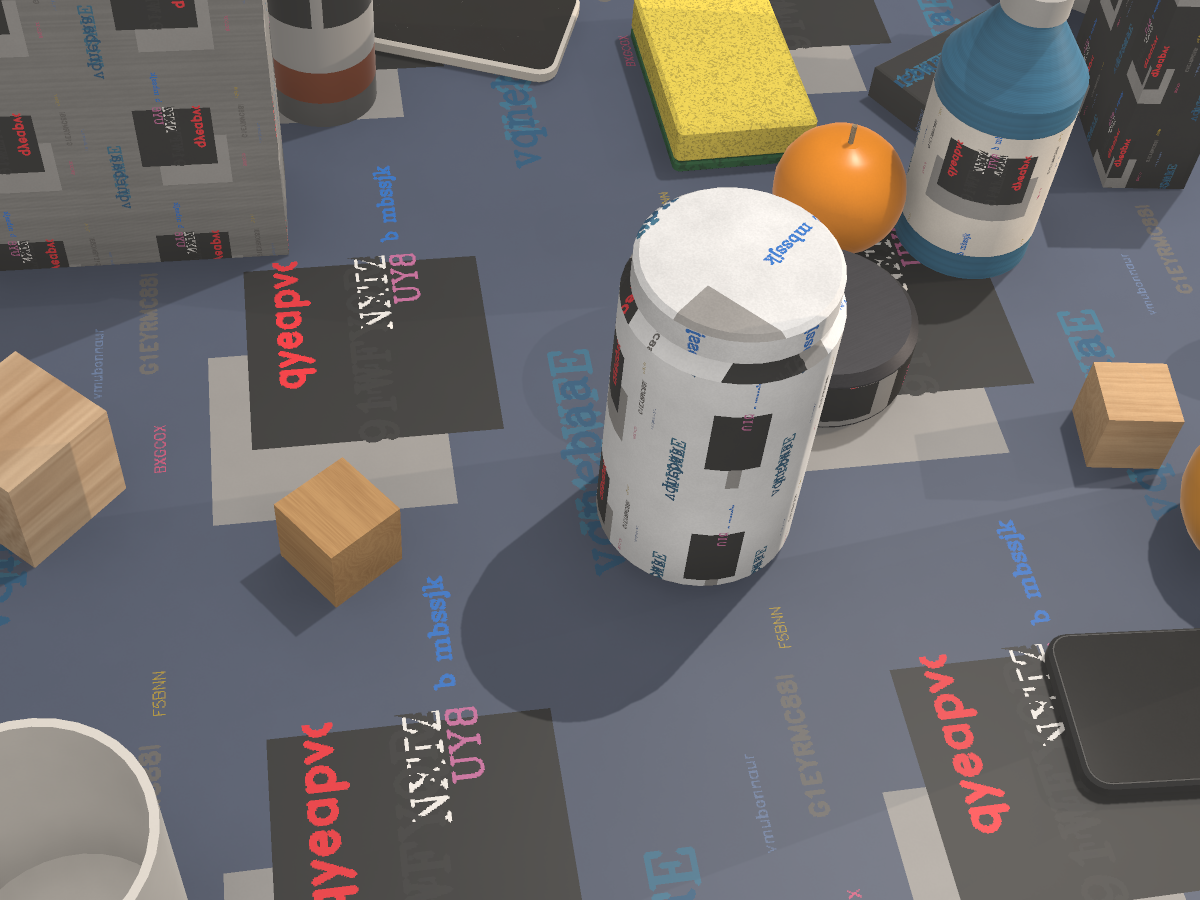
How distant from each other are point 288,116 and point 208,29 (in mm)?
163

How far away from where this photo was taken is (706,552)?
0.658 m

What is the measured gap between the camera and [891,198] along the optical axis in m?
0.771

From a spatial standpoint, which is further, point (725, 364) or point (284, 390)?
point (284, 390)

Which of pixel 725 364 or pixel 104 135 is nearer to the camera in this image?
pixel 725 364

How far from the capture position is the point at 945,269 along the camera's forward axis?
2.629 feet

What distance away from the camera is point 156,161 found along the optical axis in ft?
2.381

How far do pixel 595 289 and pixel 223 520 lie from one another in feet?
0.679

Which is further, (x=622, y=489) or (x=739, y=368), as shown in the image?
(x=622, y=489)

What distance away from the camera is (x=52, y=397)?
0.657 meters

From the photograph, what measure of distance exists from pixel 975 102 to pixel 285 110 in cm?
33.8

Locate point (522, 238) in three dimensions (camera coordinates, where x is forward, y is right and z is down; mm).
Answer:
(799, -37, -101)

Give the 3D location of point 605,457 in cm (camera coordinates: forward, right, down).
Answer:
(66.2, 0.2, 0.3)

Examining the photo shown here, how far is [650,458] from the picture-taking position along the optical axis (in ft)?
2.050

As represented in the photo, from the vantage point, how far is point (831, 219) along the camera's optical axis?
0.769 meters

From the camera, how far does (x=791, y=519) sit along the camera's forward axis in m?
0.683

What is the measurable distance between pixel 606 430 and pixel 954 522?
0.164 metres
